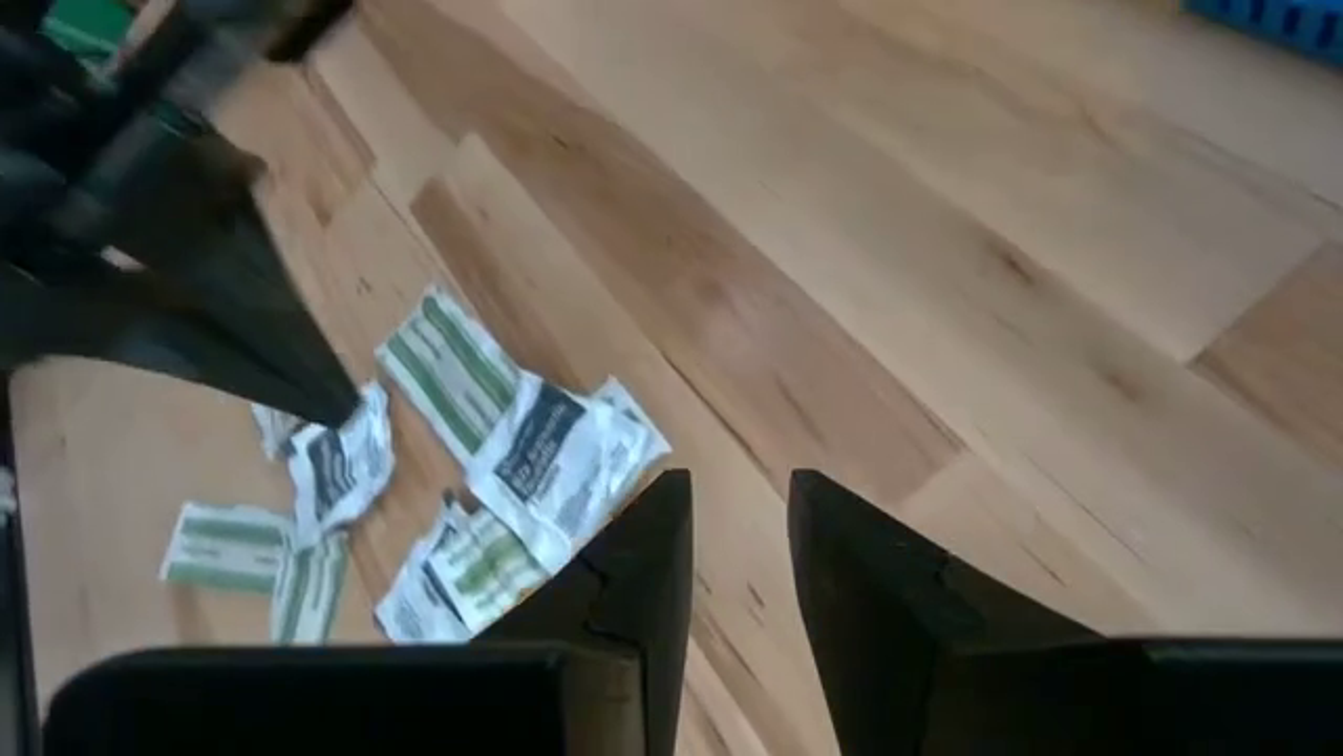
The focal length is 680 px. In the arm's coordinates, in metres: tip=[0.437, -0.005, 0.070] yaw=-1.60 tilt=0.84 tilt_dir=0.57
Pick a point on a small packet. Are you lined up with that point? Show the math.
Small packet: at (552, 469)
Spot straight below the gripper: (883, 529)
Offset right in the picture ≈ -0.099 m
Offset up in the picture ≈ 0.022 m
Picture right, in the arm's axes = (cos(yaw), sin(yaw)) = (cos(-1.60), sin(-1.60)) = (-0.029, -1.000)
Picture up, in the arm's axes = (-sin(yaw), cos(yaw)) = (1.000, -0.029)
Move = offset right × picture right + offset up × picture up = -0.099 × (-0.029, -1.000) + 0.022 × (1.000, -0.029) = (0.025, 0.098) m
New position = tip + move = (0.437, -0.005) + (0.025, 0.098) = (0.462, 0.093) m
Length of the move = √(0.025² + 0.098²) = 0.101 m
Lined up (within 0.02 m)? 0.101 ≥ 0.02, so no
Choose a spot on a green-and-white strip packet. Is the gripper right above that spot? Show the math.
Green-and-white strip packet: at (450, 366)
Spot straight below the gripper: (883, 529)
Offset right in the picture ≈ -0.152 m
Offset up in the picture ≈ 0.066 m
Picture right, in the arm's axes = (cos(yaw), sin(yaw)) = (cos(-1.60), sin(-1.60)) = (-0.029, -1.000)
Picture up, in the arm's axes = (-sin(yaw), cos(yaw)) = (1.000, -0.029)
Move = offset right × picture right + offset up × picture up = -0.152 × (-0.029, -1.000) + 0.066 × (1.000, -0.029) = (0.070, 0.150) m
New position = tip + move = (0.437, -0.005) + (0.070, 0.150) = (0.507, 0.145) m
Length of the move = √(0.070² + 0.150²) = 0.166 m
Lined up (within 0.02 m)? 0.166 ≥ 0.02, so no
